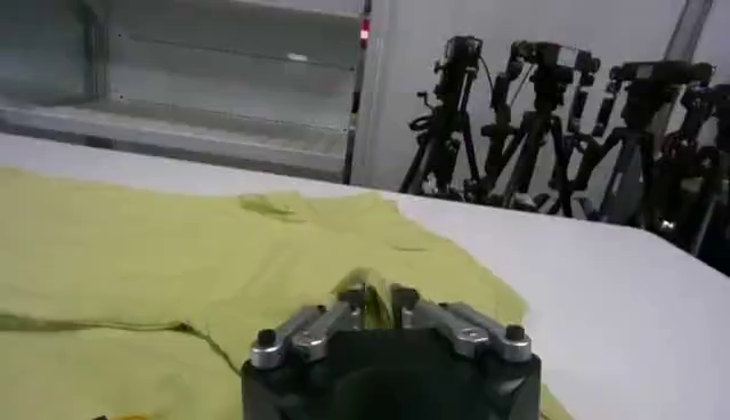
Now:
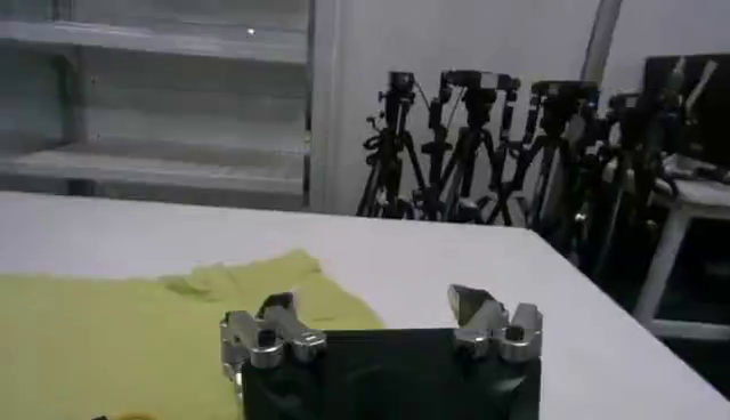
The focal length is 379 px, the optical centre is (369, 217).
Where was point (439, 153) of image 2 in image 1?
[501, 137]
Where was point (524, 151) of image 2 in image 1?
[594, 145]
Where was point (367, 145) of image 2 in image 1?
[415, 125]
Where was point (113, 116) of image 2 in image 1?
[140, 76]
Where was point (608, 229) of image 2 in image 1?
[694, 242]
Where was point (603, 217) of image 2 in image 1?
[687, 227]
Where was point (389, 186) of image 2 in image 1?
[440, 172]
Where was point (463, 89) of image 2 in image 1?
[533, 66]
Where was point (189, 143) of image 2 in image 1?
[219, 110]
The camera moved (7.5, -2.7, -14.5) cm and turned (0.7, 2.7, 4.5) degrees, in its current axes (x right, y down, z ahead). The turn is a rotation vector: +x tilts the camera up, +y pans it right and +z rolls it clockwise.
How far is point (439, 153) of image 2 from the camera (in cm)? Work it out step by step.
In image 1: (501, 137)
Lens distortion: small
With the camera's turn undone = (501, 137) rotated by (-0.7, -2.7, -4.5) degrees = (475, 134)
Parallax in x = 475 − 439 = 36 px
Pixels from centre = 475 − 369 = 106 px
Depth = (focal length × move right − pixels from centre × move ahead) / parallax = (379 × 7.5 − 106 × (-14.5)) / 36 = (2842.5 − (-1537)) / 36 = 4379.5 / 36 = 121.7 cm
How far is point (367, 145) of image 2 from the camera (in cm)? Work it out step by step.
In image 1: (415, 125)
Lens distortion: small
With the camera's turn undone = (415, 125) rotated by (-0.7, -2.7, -4.5) degrees = (390, 128)
Parallax in x = 390 − 367 = 23 px
Pixels from centre = 390 − 369 = 21 px
Depth = (focal length × move right − pixels from centre × move ahead) / parallax = (379 × 7.5 − 21 × (-14.5)) / 23 = (2842.5 − (-304.5)) / 23 = 3147 / 23 = 136.8 cm
